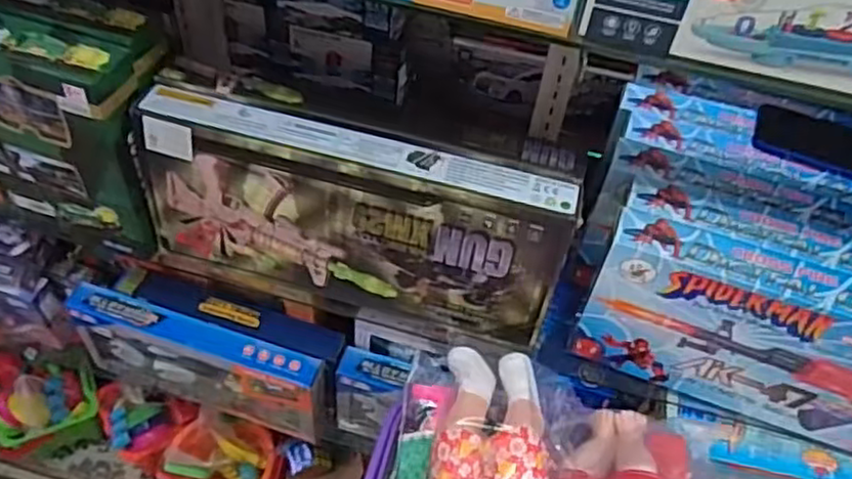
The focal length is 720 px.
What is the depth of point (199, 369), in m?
0.955
